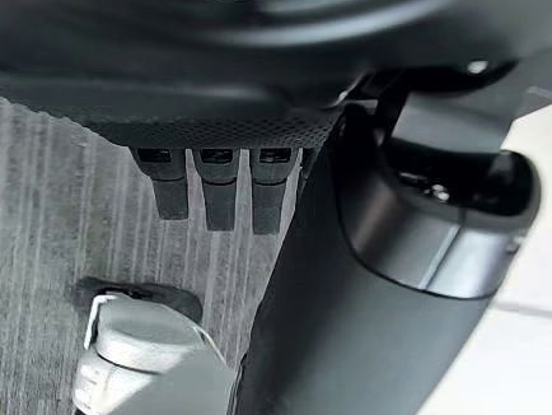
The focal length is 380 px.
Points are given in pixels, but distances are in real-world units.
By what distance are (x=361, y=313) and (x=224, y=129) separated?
0.053 metres

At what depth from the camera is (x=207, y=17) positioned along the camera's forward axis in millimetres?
48

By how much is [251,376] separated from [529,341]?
410 millimetres

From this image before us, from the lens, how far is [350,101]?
0.231 ft

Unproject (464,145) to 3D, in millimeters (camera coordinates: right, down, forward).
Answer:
(30, -10, 64)

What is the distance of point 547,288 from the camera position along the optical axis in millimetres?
388

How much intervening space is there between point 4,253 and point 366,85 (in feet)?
1.941

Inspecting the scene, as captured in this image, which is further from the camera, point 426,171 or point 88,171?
point 88,171

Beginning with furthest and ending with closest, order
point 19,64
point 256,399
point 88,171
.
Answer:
point 88,171
point 256,399
point 19,64

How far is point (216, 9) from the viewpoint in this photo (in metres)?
0.048

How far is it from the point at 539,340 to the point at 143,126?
439 millimetres

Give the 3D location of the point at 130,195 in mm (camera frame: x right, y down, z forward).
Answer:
(-215, -18, 556)

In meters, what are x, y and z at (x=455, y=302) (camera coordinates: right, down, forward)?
(0.029, 0.015, 0.064)

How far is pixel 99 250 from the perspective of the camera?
544 millimetres

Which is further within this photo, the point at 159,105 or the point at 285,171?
the point at 285,171

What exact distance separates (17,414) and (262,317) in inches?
24.60

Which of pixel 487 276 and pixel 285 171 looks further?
pixel 285 171

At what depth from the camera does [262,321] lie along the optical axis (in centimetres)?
8.2

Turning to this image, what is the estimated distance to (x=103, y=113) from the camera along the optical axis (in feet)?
0.223

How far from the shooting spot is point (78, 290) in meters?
0.532

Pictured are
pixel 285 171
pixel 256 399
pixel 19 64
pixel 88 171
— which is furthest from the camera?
pixel 88 171

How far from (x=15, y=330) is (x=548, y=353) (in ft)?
2.086

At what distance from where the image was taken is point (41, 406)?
524 mm
